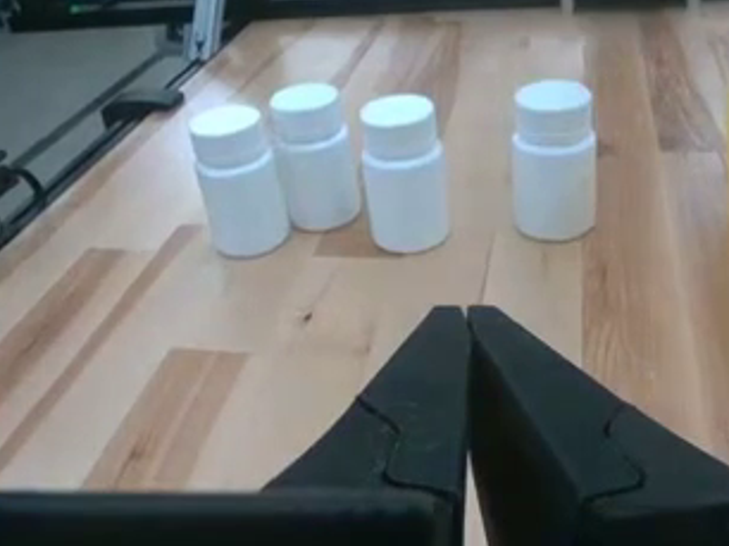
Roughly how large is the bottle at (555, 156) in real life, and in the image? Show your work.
Real size ≈ 7.7 cm
Endpoints: (555, 82), (555, 239)
Apparent size = 239 − 82 = 157 px
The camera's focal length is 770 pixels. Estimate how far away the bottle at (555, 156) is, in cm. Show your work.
Distance from the camera = focal length × real size / apparent size = 770 × 7.7 / 157 = 37.8 cm
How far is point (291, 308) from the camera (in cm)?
35.9
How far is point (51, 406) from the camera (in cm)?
31.9
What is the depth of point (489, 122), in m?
0.507
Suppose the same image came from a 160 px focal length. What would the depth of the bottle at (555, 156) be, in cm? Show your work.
Distance from the camera = focal length × real size / apparent size = 160 × 7.7 / 157 = 7.8 cm
